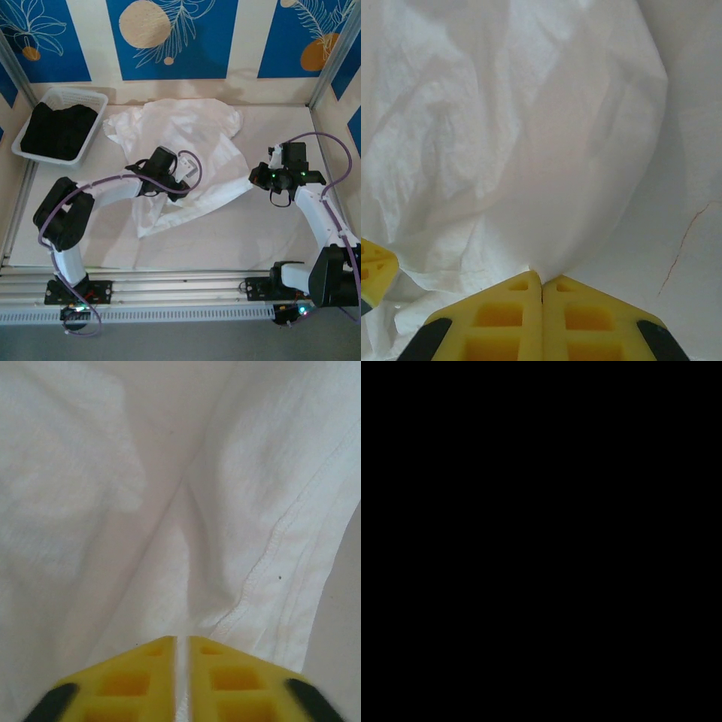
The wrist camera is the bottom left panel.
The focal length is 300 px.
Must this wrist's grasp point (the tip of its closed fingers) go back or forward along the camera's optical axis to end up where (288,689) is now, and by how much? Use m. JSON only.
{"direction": "back", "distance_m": 0.033}

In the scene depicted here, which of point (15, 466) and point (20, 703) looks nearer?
point (20, 703)

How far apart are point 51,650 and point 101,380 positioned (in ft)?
0.508

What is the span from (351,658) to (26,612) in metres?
0.182

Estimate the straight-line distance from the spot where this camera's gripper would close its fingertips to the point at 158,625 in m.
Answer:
0.060

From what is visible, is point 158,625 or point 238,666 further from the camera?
point 158,625

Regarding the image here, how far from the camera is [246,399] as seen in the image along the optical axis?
0.143 m

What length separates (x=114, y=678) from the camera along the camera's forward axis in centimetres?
7.0

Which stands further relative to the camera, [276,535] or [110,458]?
[110,458]

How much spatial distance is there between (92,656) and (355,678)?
15.0 cm

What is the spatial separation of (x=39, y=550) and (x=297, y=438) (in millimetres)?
136

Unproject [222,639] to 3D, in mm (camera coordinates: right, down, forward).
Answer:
(21, 49, 148)

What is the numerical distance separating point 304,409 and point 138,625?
131 mm

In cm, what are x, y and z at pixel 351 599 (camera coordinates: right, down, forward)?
(10.6, 3.6, 18.4)

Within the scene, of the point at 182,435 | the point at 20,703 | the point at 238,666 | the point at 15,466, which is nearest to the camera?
the point at 238,666

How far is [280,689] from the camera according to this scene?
0.061 m

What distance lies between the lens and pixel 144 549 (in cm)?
16.0

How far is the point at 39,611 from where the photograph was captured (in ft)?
0.466

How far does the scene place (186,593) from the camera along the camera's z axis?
16.0 cm

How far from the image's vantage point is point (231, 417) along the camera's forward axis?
145 mm

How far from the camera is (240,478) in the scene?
0.451ft

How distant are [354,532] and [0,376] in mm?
236

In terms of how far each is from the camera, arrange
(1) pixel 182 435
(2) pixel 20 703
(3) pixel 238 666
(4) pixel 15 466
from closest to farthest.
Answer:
(3) pixel 238 666, (2) pixel 20 703, (4) pixel 15 466, (1) pixel 182 435

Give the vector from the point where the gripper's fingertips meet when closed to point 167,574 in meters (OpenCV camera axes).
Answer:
(-0.008, -0.017, 0.066)

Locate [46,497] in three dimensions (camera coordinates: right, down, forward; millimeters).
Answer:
(-71, -23, 154)

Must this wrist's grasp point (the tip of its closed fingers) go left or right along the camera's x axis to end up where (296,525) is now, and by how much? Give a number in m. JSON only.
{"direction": "right", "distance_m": 0.057}

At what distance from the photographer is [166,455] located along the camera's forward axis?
0.175 m
